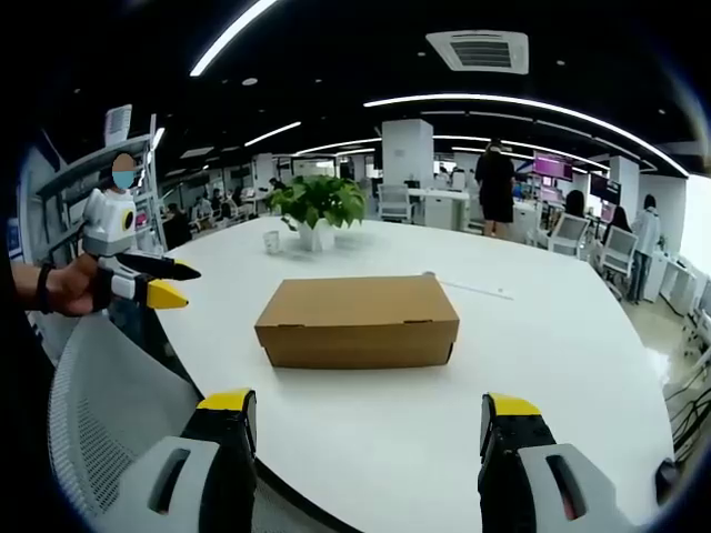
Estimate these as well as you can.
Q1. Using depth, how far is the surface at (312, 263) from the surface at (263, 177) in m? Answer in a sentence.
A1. The distance of the surface at (312, 263) from the surface at (263, 177) is about 6.006 metres.

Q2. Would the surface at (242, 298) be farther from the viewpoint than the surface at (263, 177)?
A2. No.

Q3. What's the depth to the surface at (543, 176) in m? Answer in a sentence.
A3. The surface at (543, 176) appears at a camera distance of 2.326 metres.

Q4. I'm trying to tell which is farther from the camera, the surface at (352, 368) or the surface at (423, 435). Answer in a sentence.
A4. Of the surface at (352, 368) and the surface at (423, 435), the one sitting further away is the surface at (352, 368).

